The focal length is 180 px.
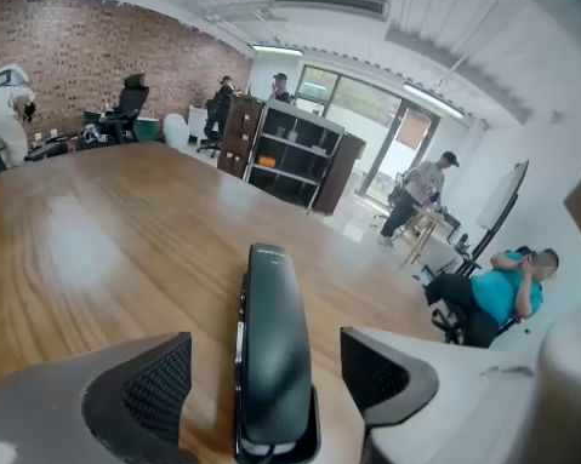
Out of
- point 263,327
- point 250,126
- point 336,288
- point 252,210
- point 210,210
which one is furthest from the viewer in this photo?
point 250,126

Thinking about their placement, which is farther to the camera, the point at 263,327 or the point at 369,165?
the point at 369,165

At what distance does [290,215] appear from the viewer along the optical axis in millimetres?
394

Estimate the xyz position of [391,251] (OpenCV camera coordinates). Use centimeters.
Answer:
(131.9, 24.6, 229.2)

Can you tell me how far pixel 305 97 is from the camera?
3.784 metres

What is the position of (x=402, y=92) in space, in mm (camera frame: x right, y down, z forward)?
(2374, -2813, 3015)

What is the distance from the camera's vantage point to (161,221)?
0.222 meters

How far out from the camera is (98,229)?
15.7 centimetres

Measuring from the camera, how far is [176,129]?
2552 millimetres

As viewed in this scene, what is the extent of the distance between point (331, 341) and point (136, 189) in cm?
38.6

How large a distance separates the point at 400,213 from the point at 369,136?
2.355 meters

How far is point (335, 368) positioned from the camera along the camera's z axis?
0.509 ft

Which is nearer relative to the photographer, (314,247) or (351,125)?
(314,247)

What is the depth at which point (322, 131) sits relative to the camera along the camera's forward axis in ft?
5.791

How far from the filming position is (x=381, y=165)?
380.7 centimetres

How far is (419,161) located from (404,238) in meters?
1.799

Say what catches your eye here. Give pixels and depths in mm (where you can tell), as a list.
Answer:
- table (87, 253)
- telephone (274, 350): 103 mm

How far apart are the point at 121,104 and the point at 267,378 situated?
7.362 feet
